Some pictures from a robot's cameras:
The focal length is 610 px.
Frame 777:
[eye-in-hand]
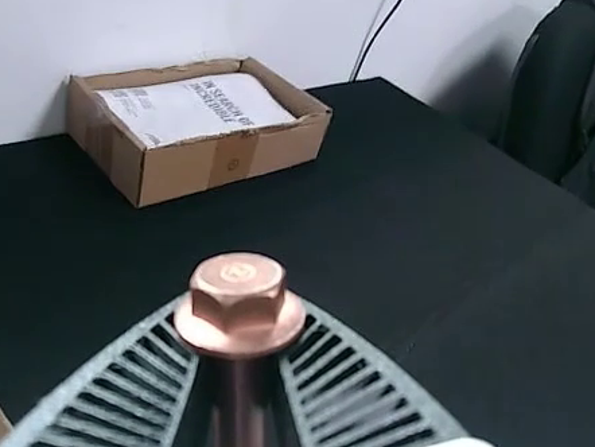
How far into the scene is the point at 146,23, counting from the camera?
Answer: The depth at the point at 146,23 is 520 millimetres.
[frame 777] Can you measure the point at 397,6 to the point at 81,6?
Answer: Measured in 3D, the distance from the point at 397,6 to the point at 81,6 is 419 millimetres.
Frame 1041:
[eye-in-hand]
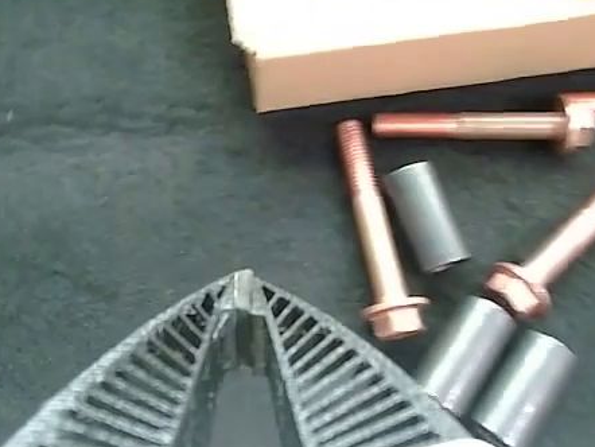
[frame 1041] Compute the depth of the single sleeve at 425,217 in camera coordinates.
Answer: The single sleeve at 425,217 lies at roughly 202 millimetres from the camera.
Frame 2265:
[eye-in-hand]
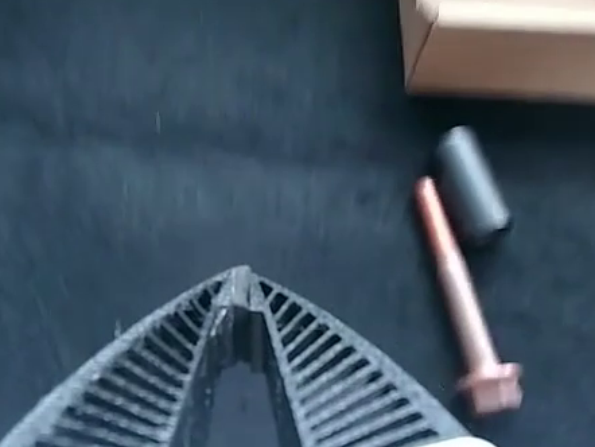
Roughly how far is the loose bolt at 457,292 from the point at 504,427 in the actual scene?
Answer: The straight-line distance between the loose bolt at 457,292 and the point at 504,427 is 43 millimetres.
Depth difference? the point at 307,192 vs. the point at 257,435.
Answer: The depth of the point at 307,192 exceeds that of the point at 257,435 by 46 millimetres.
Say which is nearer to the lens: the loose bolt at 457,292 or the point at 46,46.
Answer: Comparing the loose bolt at 457,292 and the point at 46,46, the smaller distance from the camera belongs to the loose bolt at 457,292.
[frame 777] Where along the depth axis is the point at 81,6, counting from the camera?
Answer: The depth of the point at 81,6 is 470 millimetres.
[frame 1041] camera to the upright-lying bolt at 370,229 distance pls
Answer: The depth of the upright-lying bolt at 370,229 is 201 millimetres.
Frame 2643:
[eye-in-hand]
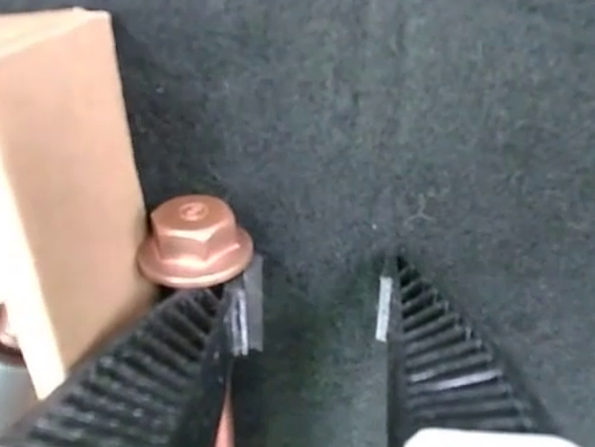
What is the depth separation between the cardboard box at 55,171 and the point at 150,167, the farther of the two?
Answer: Subtracting the depth of the cardboard box at 55,171 from that of the point at 150,167 gives 28 millimetres.
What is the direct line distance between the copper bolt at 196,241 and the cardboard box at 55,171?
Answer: The distance of the copper bolt at 196,241 from the cardboard box at 55,171 is about 29 millimetres.
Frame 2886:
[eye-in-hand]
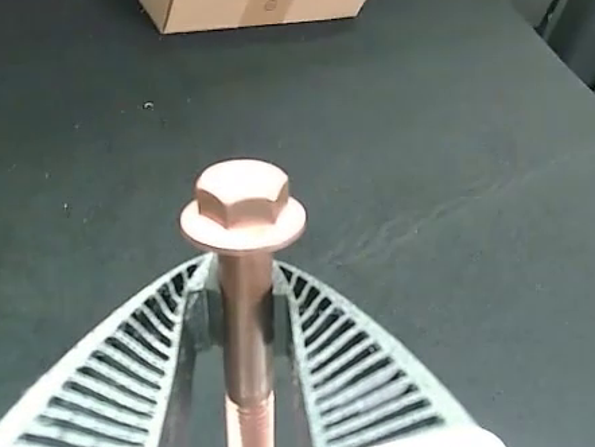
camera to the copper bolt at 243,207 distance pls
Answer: The image puts the copper bolt at 243,207 at a depth of 112 millimetres.
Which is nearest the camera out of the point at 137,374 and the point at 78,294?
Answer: Between the point at 78,294 and the point at 137,374, the nearer to the camera turns out to be the point at 137,374.
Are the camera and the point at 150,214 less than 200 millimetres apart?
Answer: No.
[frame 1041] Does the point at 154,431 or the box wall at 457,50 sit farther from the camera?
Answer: Of the pair the point at 154,431 and the box wall at 457,50, the one farther out is the box wall at 457,50.
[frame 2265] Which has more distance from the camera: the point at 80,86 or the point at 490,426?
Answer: From the camera's viewpoint, the farther of the point at 490,426 and the point at 80,86 is the point at 80,86.
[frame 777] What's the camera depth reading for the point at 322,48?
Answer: In camera coordinates, the point at 322,48 has a depth of 710 millimetres.
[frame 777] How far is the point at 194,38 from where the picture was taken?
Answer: Relative to the camera, the point at 194,38 sits at a depth of 567 millimetres.
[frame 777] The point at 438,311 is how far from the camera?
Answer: The range from the camera to the point at 438,311 is 498 millimetres.
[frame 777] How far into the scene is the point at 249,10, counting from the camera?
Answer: The camera sees the point at 249,10 at a depth of 595 millimetres.
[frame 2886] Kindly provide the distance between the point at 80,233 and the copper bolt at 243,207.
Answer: The point at 80,233 and the copper bolt at 243,207 are 250 millimetres apart.
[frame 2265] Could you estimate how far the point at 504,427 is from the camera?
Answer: Looking through the camera, the point at 504,427 is about 196 millimetres away.
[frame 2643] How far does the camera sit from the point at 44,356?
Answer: The point at 44,356 has a depth from the camera of 105 millimetres.
